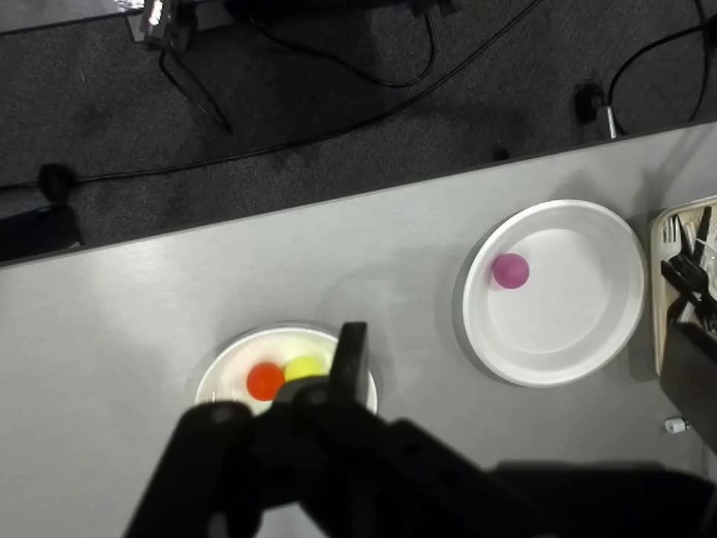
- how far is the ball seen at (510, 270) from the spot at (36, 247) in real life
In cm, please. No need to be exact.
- Straight-line distance, the spot at (36, 247) to the ball seen at (510, 270): 96 centimeters.
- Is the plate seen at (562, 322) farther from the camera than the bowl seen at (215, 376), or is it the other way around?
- Of the plate seen at (562, 322) and the bowl seen at (215, 376), the one sitting further away is the plate.
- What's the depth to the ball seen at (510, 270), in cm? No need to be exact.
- The depth of the ball seen at (510, 270) is 58 centimeters.
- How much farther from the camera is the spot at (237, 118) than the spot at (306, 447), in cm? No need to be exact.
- How much farther the spot at (237, 118) is than the spot at (306, 447) from the camera: 113 centimeters.
